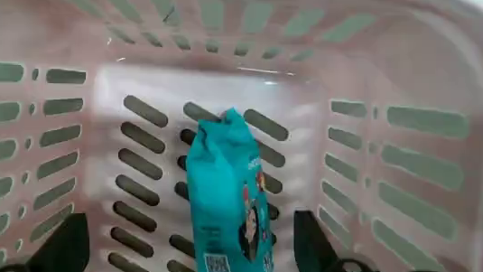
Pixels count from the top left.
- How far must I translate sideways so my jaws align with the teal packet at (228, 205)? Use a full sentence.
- For the fingers to line up with the teal packet at (228, 205), the hand should shift 1.7 centimetres to the right.
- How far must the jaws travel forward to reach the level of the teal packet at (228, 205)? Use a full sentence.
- The axial distance from the jaws to the teal packet at (228, 205) is 3.4 centimetres.
